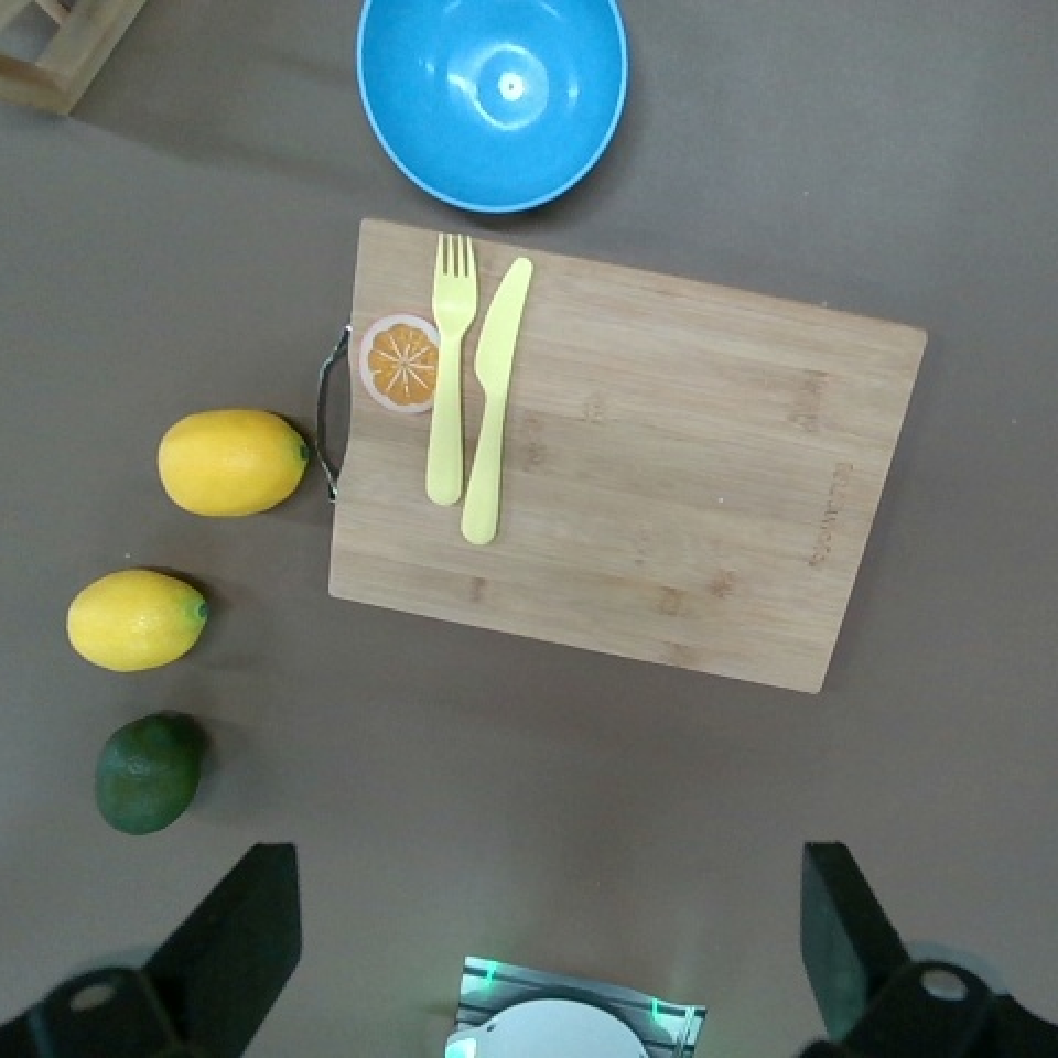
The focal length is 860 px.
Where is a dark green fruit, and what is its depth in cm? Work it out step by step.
Location: (150, 759)
Endpoints: (136, 835), (160, 712)
Apparent span = √((160 − 136)² + (835 − 712)²) = 125 px
Actual span ≈ 8.1 cm
Distance = focal length × actual span / apparent span = 860 × 8.1 / 125 = 55.7 cm
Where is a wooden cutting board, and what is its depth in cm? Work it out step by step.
Location: (704, 430)
Endpoints: (352, 406), (873, 512)
Apparent span = √((873 − 352)² + (512 − 406)²) = 532 px
Actual span ≈ 32.1 cm
Distance = focal length × actual span / apparent span = 860 × 32.1 / 532 = 51.9 cm
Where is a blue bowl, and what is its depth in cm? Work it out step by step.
Location: (494, 98)
Endpoints: (364, 106), (622, 106)
Apparent span = 622 − 364 = 258 px
Actual span ≈ 13.0 cm
Distance = focal length × actual span / apparent span = 860 × 13.0 / 258 = 43.3 cm
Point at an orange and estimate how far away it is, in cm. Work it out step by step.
Location: (402, 342)
Endpoints: (398, 314), (398, 411)
Apparent span = 411 − 314 = 97 px
Actual span ≈ 5.6 cm
Distance = focal length × actual span / apparent span = 860 × 5.6 / 97 = 49.6 cm
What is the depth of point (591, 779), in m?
0.600
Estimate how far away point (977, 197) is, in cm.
47.1
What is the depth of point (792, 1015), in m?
0.659
